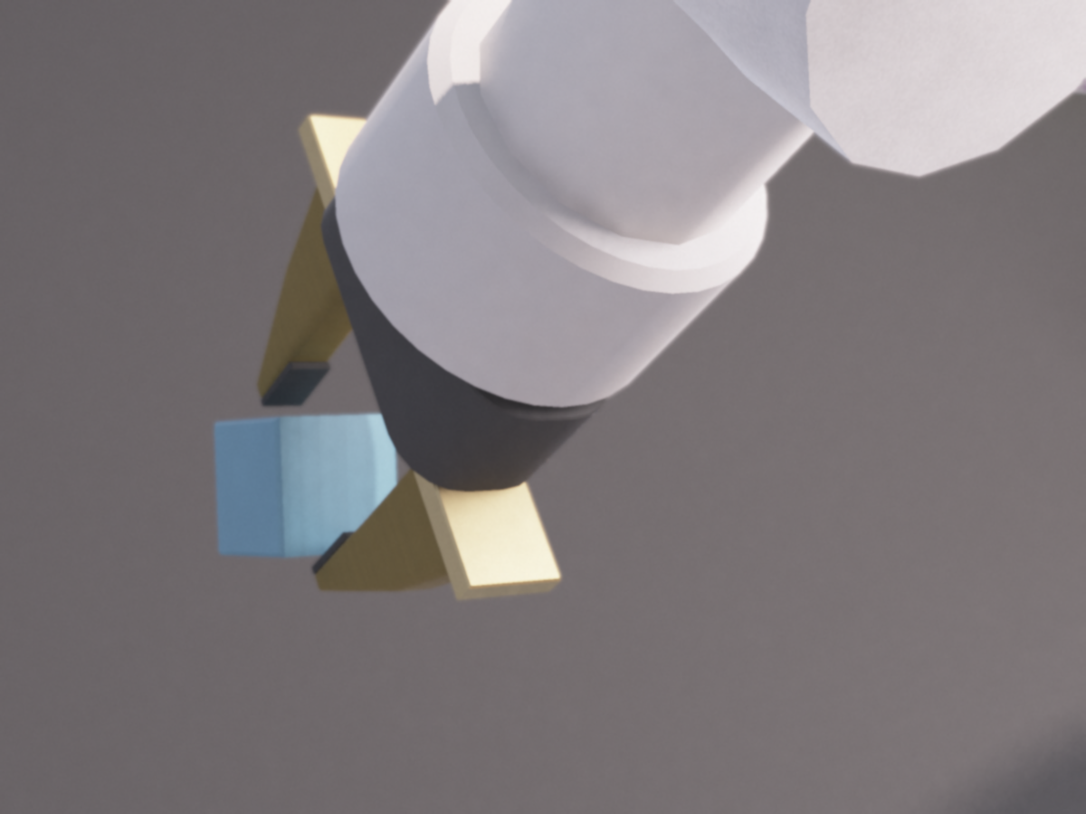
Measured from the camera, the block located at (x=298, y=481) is 0.435 meters away.
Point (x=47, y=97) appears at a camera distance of 0.935 meters.
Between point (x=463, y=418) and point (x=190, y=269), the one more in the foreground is point (x=463, y=418).
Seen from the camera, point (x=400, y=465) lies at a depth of 0.750 meters.
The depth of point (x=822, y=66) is 0.276 meters.
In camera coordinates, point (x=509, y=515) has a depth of 0.394 meters.
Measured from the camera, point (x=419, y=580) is 0.403 meters away.
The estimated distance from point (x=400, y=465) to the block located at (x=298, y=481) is 0.315 meters.
